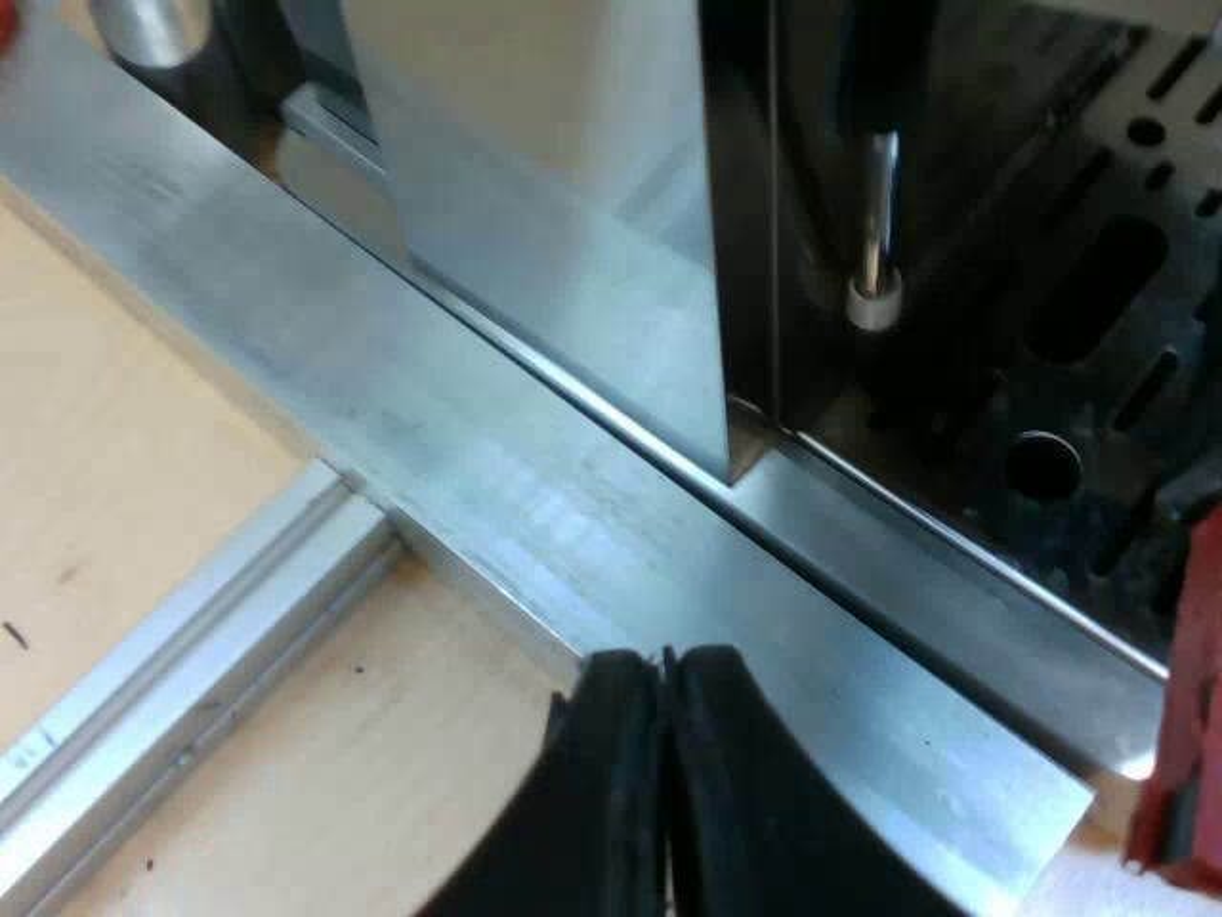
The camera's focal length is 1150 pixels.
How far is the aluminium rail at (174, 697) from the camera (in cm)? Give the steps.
Actual size ≈ 3.6 cm
Edge pixels: (121, 646), (217, 739)
Apparent size = sqrt((217 - 121)^2 + (739 - 646)^2) = 134 px
Distance from the camera = focal length * actual size / apparent size = 1150 * 3.6 / 134 = 30.9 cm
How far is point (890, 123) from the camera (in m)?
0.20
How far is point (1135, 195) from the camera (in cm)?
32.0
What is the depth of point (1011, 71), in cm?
27.6
